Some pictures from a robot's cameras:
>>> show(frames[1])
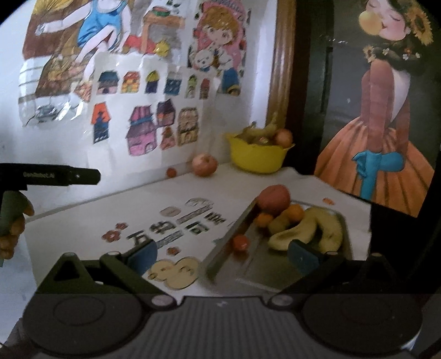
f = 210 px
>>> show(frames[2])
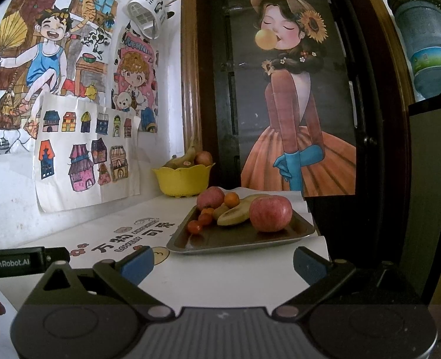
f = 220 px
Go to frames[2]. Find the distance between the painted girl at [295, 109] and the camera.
I'd estimate 38.8 inches.
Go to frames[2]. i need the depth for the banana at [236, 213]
Roughly 15.2 inches.
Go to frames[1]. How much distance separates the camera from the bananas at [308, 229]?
Its depth is about 12.5 inches.
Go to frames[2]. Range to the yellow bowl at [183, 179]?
I'd say 26.7 inches.
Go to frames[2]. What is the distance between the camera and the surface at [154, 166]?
About 30.5 inches.
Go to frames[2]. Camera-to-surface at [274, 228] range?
12.3 inches.
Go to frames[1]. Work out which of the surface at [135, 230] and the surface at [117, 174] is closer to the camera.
The surface at [135, 230] is closer to the camera.
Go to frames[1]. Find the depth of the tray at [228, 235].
That's 12.5 inches.
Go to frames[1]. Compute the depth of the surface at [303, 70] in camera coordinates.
It's roughly 27.3 inches from the lens.
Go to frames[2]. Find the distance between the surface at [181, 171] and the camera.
The depth is 26.2 inches.
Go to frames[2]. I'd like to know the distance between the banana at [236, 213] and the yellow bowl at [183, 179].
Looks like 13.1 inches.
